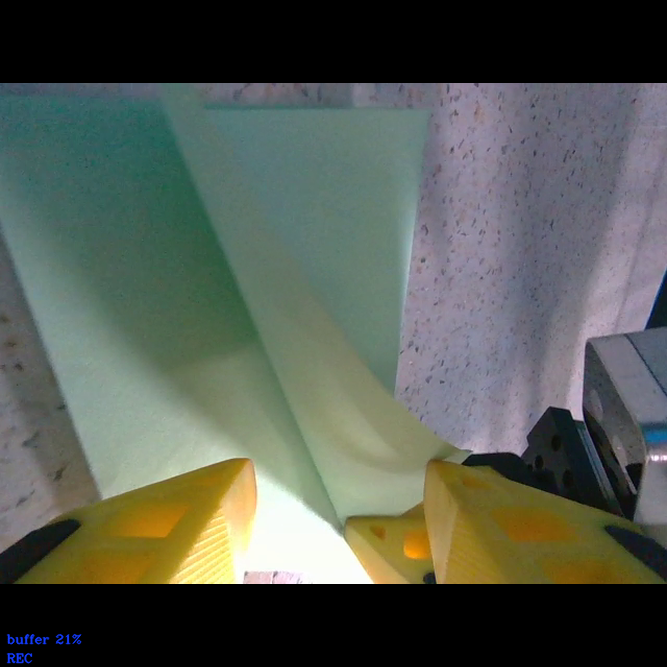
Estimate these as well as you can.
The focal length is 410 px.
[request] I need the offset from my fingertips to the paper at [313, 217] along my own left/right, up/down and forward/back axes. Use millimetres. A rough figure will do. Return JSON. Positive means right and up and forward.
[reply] {"right_mm": -7, "up_mm": 52, "forward_mm": 39}
